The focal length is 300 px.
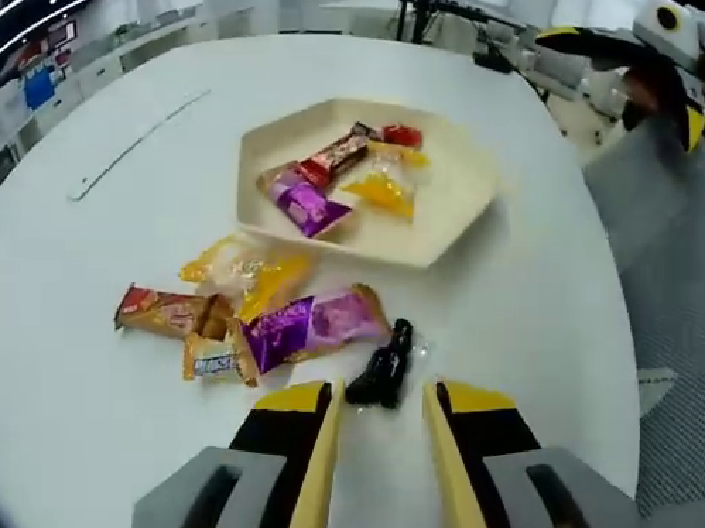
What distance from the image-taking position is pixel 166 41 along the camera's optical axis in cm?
183.2

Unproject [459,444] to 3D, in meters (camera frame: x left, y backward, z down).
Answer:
(-0.027, -0.065, 0.048)

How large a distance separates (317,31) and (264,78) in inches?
184.85

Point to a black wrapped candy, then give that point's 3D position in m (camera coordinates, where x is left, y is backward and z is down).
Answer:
(383, 364), at (-0.015, -0.146, 0.051)

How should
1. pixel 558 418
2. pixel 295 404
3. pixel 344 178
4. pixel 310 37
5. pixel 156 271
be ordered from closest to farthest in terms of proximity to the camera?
pixel 295 404, pixel 558 418, pixel 156 271, pixel 344 178, pixel 310 37

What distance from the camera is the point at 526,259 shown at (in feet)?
0.656

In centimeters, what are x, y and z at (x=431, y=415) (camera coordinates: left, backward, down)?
(-2.3, -8.1, 4.7)

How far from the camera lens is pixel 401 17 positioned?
4.173ft

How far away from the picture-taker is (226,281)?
166 millimetres

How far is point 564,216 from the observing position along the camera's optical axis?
232mm

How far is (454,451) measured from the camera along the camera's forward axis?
6.2cm

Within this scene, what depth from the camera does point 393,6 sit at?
159.9 centimetres

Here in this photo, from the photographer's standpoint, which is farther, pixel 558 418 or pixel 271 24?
pixel 271 24

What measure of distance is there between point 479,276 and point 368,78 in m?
0.380

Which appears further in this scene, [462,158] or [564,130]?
[564,130]

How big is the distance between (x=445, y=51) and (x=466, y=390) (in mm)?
794

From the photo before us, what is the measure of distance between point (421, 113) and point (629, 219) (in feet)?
0.833

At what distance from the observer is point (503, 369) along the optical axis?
15.2cm
